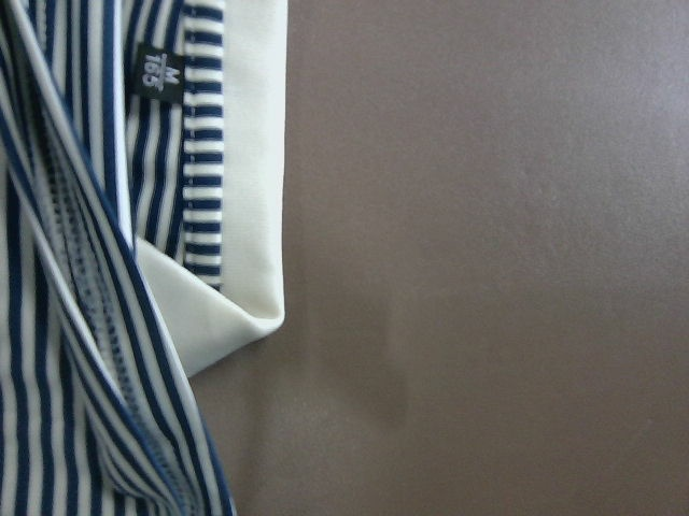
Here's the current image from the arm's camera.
Distance of the surface at (416, 310) from the lens? No need to be exact. 184 millimeters
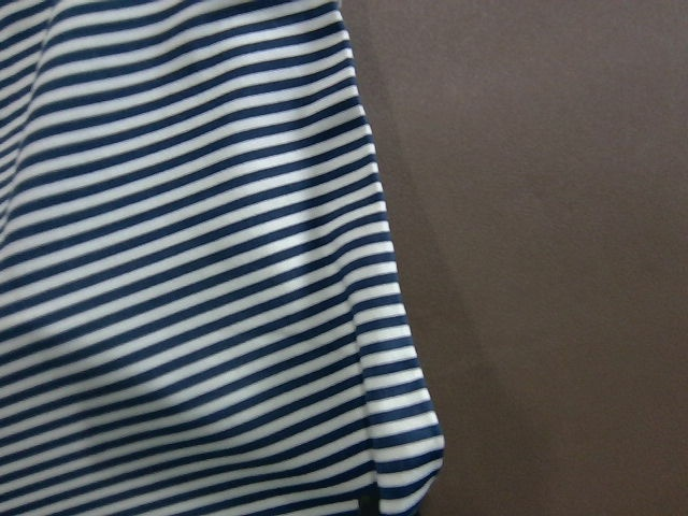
Distance of the surface at (525, 472) from the lens? No need to be exact. 157 millimeters
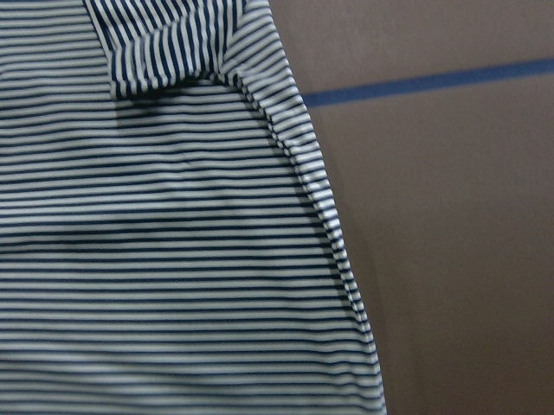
Distance of the surface at (439, 348) from the lens? No need to be exact. 234 millimeters
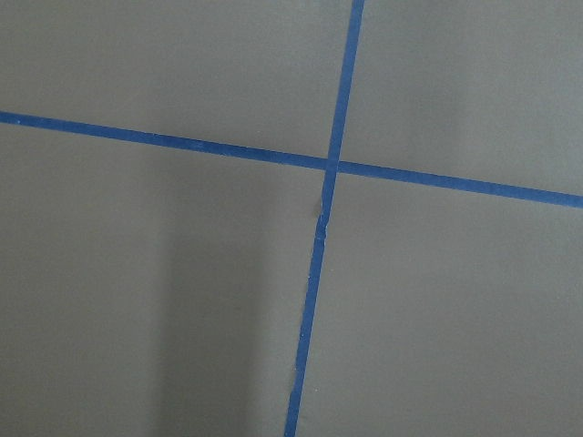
Distance of the surface at (185, 72) from the lens? No need to be exact. 376 millimeters
